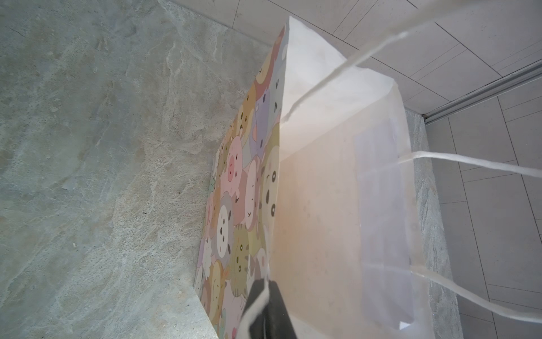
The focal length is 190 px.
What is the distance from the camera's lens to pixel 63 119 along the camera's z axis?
279 mm

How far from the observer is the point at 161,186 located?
0.313 metres

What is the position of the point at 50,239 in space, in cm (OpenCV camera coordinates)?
(-27.8, 7.3, 24.7)

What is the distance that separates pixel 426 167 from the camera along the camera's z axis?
2.222 ft

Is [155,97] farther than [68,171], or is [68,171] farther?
[155,97]

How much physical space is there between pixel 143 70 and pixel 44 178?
0.216 metres

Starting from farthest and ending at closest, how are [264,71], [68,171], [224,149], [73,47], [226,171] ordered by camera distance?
[73,47] → [68,171] → [224,149] → [226,171] → [264,71]

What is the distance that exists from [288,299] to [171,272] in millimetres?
182

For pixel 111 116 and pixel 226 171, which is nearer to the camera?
pixel 226 171

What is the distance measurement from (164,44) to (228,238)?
395 mm

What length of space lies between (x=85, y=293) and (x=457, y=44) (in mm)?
915

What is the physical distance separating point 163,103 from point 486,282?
100.7 cm

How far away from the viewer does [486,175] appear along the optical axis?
24.86 inches

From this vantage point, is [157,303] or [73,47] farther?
[73,47]

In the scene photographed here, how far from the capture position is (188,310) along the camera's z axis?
11.54 inches

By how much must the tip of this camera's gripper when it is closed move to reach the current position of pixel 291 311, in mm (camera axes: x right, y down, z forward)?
(38, 108, 151)

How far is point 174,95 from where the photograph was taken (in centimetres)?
35.4

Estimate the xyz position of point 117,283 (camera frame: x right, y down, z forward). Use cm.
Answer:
(-20.4, 13.6, 26.5)

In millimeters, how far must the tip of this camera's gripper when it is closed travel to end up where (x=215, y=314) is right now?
93

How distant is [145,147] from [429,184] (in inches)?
33.74

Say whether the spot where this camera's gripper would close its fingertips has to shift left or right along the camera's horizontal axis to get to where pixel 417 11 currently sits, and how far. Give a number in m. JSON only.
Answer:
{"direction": "right", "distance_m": 0.359}

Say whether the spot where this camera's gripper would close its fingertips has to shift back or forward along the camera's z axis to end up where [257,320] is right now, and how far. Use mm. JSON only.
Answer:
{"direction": "back", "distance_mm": 26}

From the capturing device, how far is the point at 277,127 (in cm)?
9.4

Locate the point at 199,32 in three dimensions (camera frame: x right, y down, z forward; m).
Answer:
(-0.134, -0.294, 0.406)

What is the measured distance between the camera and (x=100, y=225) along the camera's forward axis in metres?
0.271

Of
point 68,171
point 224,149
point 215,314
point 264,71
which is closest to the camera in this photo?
point 264,71

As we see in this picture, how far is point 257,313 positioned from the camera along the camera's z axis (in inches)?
2.75
